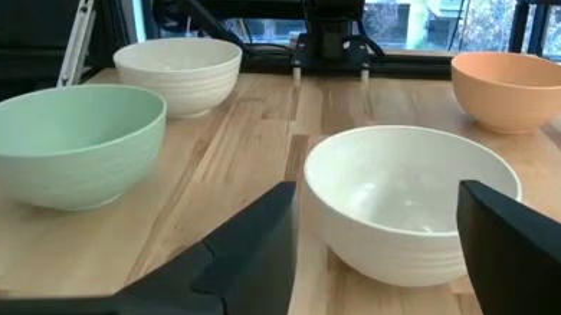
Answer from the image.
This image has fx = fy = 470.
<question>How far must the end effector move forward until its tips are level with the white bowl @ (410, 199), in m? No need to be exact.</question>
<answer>About 0.24 meters, forward only.</answer>
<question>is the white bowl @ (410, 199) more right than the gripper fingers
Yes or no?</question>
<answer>yes</answer>
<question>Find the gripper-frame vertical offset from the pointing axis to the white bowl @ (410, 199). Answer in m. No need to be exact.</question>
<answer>It's 0.14 meters down in the gripper's frame.</answer>
